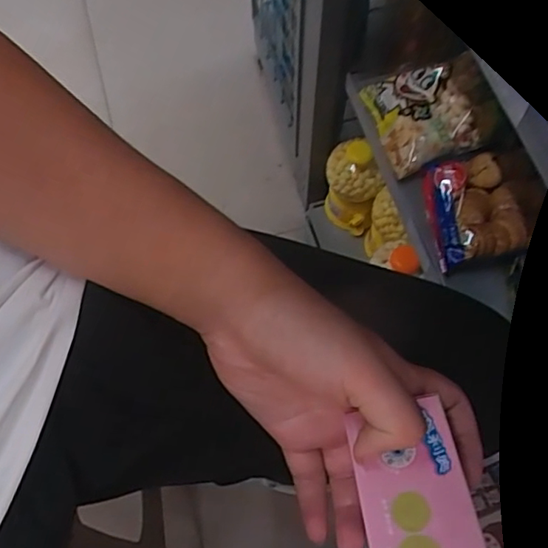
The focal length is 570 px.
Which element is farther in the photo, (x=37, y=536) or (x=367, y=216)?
(x=367, y=216)

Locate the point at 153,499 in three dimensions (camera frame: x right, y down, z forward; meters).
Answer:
(-0.126, 0.236, 0.590)

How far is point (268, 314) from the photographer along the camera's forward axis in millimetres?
263

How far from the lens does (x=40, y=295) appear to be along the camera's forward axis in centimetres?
28.9

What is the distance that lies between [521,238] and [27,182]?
1.385 feet

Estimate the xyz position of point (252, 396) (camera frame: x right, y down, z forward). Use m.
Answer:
(-0.011, 0.065, 0.299)

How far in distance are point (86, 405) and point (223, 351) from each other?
0.073 m

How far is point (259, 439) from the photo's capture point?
1.025ft

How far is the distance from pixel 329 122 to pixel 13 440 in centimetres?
70.7

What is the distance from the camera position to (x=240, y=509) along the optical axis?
0.755 m

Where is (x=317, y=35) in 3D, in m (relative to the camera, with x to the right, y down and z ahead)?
(0.055, -0.298, 0.704)

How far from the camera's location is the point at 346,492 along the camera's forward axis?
0.305 m

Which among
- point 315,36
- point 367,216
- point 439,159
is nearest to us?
point 439,159

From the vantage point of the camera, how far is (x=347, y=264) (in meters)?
0.399

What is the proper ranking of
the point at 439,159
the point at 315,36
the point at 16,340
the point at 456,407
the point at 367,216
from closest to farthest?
the point at 16,340
the point at 456,407
the point at 439,159
the point at 315,36
the point at 367,216

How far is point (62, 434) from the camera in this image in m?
0.275

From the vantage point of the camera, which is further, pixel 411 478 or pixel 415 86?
pixel 415 86

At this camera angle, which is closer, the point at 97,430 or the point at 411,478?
the point at 411,478

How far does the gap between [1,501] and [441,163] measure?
479mm

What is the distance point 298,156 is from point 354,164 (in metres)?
0.202

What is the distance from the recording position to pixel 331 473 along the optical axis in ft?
1.038

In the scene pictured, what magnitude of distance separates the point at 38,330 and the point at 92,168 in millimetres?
85

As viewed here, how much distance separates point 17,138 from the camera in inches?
10.41
